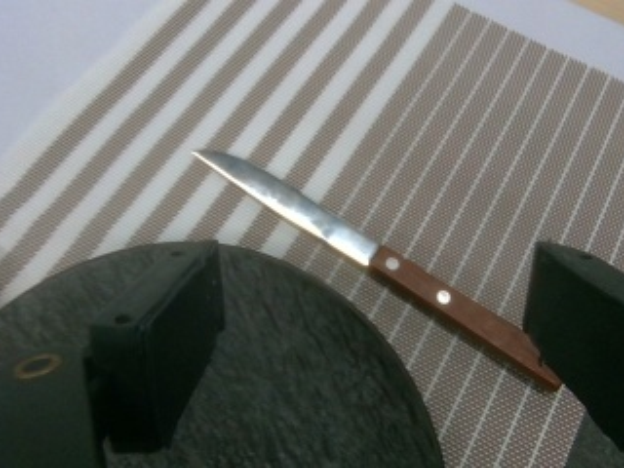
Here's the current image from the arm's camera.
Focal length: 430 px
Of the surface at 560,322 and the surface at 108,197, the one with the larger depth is the surface at 108,197.
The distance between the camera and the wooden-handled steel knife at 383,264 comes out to 19 cm.
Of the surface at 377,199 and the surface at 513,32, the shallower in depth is the surface at 377,199.
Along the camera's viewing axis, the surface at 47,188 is 22 cm out.
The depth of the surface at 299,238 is 21 cm.
